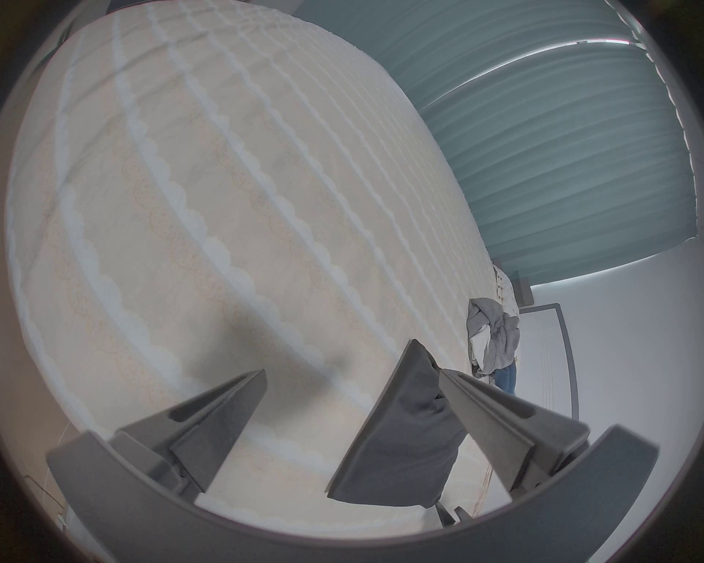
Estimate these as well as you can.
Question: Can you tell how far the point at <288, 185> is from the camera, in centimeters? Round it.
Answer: It's roughly 17 cm from the lens.

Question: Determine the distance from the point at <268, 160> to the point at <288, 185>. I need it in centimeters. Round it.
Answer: Approximately 3 cm.

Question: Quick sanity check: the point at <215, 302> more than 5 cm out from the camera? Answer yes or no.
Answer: yes

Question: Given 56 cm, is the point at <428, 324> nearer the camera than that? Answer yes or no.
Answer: yes

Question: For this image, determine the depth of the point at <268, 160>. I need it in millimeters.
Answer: Depth: 163 mm.

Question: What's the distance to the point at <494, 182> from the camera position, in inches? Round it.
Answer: The camera is 43 in from the point at <494, 182>.

